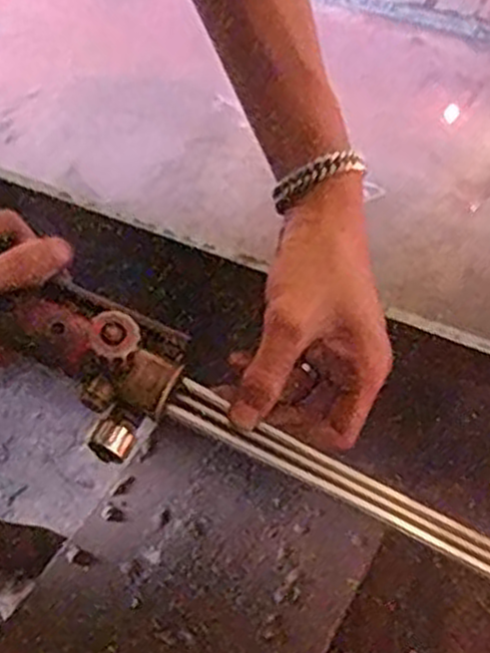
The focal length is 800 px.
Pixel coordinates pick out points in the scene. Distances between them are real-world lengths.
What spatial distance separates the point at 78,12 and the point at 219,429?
632 millimetres

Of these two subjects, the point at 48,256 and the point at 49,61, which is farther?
the point at 49,61

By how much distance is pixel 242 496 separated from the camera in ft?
1.905

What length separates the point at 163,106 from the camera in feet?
2.549

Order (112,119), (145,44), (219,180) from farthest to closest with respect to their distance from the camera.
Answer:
(145,44), (112,119), (219,180)

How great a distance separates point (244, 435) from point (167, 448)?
0.217m

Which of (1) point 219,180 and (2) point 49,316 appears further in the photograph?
(1) point 219,180

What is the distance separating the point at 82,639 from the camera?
501 millimetres

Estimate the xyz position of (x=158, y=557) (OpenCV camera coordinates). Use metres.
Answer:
(-0.062, 0.164, 0.546)

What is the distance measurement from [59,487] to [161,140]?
0.520 meters

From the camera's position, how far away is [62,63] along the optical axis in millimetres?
826

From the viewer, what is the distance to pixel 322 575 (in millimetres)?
533

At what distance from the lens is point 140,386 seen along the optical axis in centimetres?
42.1

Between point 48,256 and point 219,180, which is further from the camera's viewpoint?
point 219,180

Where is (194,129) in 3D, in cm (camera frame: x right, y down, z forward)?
(-4.6, -17.1, 75.1)

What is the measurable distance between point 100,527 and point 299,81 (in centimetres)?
33.1

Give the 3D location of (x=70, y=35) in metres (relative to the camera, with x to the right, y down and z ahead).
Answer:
(-0.176, -0.285, 0.862)

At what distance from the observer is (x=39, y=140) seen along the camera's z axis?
728 mm

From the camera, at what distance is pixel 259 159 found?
0.707 m

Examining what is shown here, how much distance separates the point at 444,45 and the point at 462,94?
80 millimetres

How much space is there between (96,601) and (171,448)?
14.3 cm

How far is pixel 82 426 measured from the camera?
1126 millimetres

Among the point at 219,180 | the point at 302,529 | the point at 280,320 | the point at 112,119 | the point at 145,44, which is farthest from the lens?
the point at 145,44
